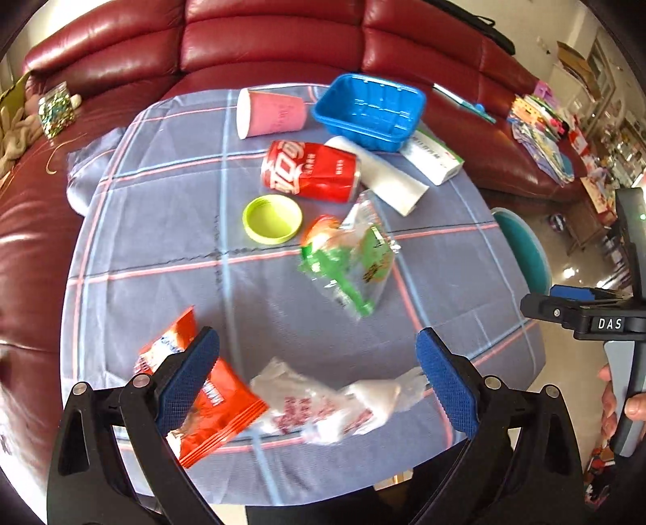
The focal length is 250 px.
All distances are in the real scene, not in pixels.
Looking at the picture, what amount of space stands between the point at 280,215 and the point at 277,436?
20.6 centimetres

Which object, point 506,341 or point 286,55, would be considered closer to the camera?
point 506,341

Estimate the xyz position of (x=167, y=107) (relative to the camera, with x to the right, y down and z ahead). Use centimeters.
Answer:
(-28.3, -29.6, 34.3)

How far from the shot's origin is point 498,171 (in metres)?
0.64

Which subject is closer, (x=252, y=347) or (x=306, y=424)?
(x=306, y=424)

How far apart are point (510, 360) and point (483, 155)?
69.3 cm

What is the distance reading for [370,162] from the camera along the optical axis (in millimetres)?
286

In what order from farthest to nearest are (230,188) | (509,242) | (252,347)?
(509,242)
(230,188)
(252,347)

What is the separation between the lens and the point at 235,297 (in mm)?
206

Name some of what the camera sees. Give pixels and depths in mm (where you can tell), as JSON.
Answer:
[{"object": "clear plastic bag", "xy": [323, 404]}, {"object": "white paper cup", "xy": [388, 174], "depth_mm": 281}, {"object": "red drink can", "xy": [311, 172], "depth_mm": 233}, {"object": "checked tablecloth", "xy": [259, 299], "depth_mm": 209}, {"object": "pink cup", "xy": [271, 113], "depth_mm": 280}, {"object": "red leather sofa", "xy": [283, 40]}]

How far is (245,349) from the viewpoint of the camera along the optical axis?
18.6cm

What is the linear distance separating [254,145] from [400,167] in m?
0.21

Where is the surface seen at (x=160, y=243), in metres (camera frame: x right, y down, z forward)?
(-0.158, -0.020, 0.217)

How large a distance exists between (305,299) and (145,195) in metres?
0.23

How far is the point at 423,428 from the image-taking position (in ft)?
0.56

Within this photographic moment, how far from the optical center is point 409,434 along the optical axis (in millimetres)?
167

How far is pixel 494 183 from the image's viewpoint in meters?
0.67

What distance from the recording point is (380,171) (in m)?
0.28
